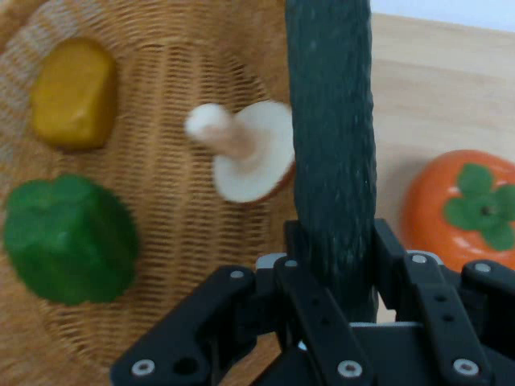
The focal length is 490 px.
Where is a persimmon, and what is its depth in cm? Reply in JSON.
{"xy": [459, 209], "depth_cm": 29.0}
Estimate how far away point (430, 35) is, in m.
0.40
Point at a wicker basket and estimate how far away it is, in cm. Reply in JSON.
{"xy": [187, 54], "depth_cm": 40.1}
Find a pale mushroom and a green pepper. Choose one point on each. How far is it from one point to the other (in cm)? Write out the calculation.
Pale mushroom: at (251, 141), depth ≈ 32.1 cm
Green pepper: at (70, 236), depth ≈ 27.4 cm
Difference across the image ≈ 11.6 cm
Depth difference = 32.1 - 27.4 = 4.7 cm
Distance = √(difference across the image² + depth difference²) = √(11.6² + 4.7²) = 12.5 cm
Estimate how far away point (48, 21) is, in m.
0.37
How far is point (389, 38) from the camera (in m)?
0.40
